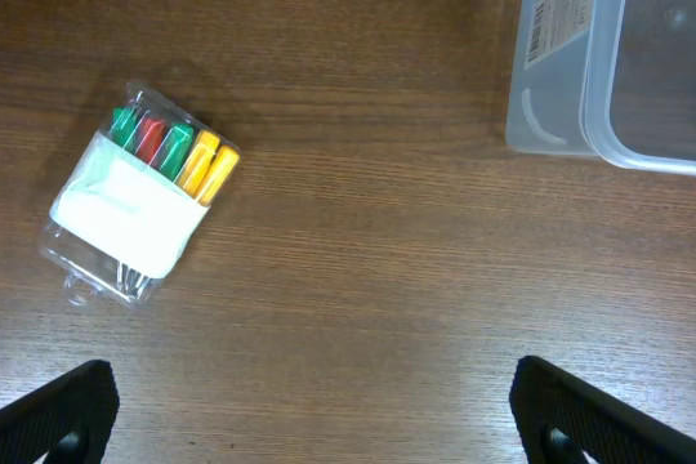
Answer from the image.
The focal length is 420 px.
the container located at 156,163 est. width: 6.7 centimeters
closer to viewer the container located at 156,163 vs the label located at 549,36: The label
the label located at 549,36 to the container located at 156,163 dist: 20.3 centimeters
